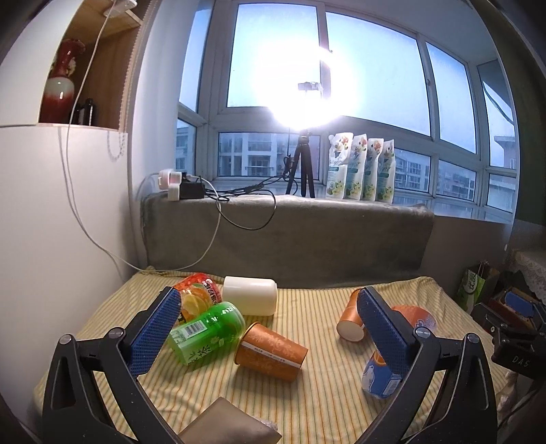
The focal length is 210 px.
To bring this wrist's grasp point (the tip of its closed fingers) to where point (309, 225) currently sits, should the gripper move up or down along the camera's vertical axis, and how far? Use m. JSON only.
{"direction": "up", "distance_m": 0.039}

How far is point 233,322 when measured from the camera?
287mm

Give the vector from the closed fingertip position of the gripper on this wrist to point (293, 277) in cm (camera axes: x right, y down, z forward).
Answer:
(6.2, 9.1, 38.9)

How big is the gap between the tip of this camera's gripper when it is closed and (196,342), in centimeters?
19.1

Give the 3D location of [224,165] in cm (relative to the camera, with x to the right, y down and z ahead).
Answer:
(-27.4, -37.6, 123.6)

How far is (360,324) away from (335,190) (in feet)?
1.533

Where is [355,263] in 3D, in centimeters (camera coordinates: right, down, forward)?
(22.6, 9.7, 51.7)

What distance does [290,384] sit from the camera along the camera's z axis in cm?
22.5

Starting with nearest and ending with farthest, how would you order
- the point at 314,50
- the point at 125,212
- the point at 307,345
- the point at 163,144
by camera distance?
the point at 307,345
the point at 125,212
the point at 163,144
the point at 314,50

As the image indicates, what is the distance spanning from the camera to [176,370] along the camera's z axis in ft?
0.747

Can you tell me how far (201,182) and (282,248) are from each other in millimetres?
260

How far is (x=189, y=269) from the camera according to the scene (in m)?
0.522

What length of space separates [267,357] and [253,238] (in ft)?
1.011

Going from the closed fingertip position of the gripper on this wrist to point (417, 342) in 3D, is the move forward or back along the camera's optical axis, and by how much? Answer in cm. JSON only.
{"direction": "back", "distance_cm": 7.4}

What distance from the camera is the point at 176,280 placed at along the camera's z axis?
474mm

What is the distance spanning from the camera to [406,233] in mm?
497

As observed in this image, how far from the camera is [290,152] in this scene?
1.213 meters

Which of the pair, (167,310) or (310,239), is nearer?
(167,310)

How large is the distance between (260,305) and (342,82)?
1.370 metres

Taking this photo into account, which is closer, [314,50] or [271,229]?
[271,229]

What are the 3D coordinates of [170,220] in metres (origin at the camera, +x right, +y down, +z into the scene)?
(-0.252, -0.018, 0.497)

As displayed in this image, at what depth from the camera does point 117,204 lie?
0.446 meters

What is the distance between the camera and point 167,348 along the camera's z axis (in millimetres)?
264

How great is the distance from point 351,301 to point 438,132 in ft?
5.184

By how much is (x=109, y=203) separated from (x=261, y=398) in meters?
0.520

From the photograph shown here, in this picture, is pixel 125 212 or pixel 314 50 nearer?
pixel 125 212

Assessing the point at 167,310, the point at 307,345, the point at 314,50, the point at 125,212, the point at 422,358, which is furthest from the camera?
the point at 314,50
